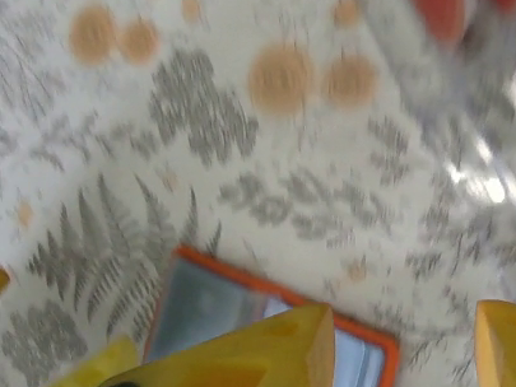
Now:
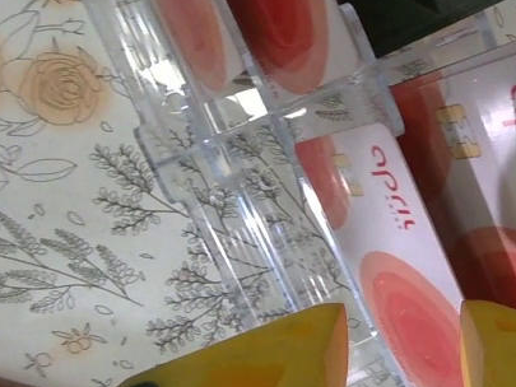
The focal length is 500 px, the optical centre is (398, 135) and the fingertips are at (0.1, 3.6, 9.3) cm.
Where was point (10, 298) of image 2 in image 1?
[314, 236]
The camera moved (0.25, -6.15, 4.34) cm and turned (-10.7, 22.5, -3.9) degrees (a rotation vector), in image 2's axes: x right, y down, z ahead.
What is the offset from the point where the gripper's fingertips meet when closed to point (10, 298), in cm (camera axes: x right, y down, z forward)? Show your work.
Match in image 1: (314, 236)
Lens distortion: small
Corrected for the turn = (314, 236) rotated by (10.7, -22.5, 3.9) degrees = (84, 135)
Parallax in y = 135 - 298 = -163 px
Pixels from centre = 135 - 135 = 0 px
Depth = (focal length · move down - pixels from centre · move ahead) / parallax = (500 · (-6.15) - 0 · 4.34) / (-163) = (-3075 - 0) / (-163) = -3075 / (-163) = 18.9 cm
Right of the camera ≈ -14.9 cm
Down from the camera ≈ 6.3 cm
From the fingertips = (right, down, depth) - fingertips = (-14.9, 6.3, 18.9) - (0.1, 3.6, 9.3) = (-15.0, 2.7, 9.6) cm
Between the fingers? no
